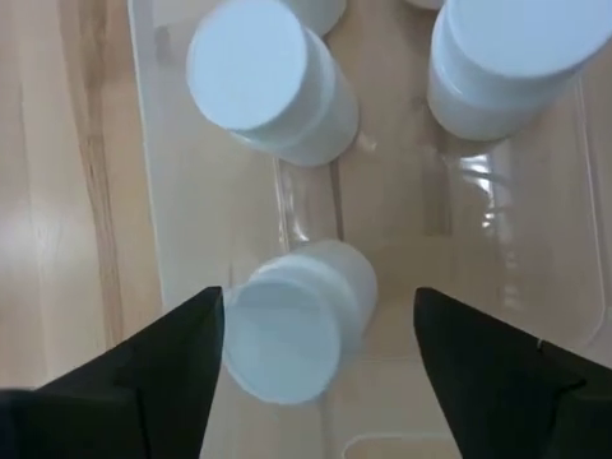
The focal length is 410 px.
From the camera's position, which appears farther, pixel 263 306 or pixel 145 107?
pixel 145 107

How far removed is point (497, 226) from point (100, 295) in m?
0.197

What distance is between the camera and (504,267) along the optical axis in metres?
0.168

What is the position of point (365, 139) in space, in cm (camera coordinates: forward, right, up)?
(18.0, 2.5, 3.9)

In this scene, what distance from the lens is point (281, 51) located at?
10.4 centimetres

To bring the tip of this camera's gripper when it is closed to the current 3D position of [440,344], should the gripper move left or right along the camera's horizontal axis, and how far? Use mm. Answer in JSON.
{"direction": "right", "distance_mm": 26}

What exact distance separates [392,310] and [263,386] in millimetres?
83

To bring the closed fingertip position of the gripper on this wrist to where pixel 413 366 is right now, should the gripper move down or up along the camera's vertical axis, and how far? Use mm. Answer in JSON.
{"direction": "down", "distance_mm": 38}

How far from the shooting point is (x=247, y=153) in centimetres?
19.3

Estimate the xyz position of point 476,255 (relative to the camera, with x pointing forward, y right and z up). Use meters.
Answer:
(0.171, 0.069, -0.011)

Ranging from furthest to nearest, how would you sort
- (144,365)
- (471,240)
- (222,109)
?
(471,240) > (222,109) > (144,365)

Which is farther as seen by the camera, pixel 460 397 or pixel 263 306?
pixel 263 306

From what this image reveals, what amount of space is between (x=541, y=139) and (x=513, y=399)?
0.415 ft

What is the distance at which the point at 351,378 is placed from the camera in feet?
0.606

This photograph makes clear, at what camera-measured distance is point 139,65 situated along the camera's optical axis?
20.6 cm

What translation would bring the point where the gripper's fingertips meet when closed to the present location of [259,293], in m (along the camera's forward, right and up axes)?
(0.002, -0.017, 0.003)

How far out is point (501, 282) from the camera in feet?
0.553

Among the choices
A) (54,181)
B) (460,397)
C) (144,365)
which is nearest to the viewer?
(144,365)

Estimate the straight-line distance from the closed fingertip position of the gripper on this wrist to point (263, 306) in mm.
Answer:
16

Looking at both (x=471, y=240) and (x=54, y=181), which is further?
(x=54, y=181)

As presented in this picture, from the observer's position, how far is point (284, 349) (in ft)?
0.364

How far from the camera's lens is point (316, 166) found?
0.608 ft

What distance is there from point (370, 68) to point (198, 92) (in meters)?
0.094

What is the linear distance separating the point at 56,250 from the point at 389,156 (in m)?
0.186

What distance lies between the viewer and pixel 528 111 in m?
0.122

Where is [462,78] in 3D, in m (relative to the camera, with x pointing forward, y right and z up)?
(0.107, 0.040, 0.038)

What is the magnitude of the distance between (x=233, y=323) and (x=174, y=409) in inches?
1.75
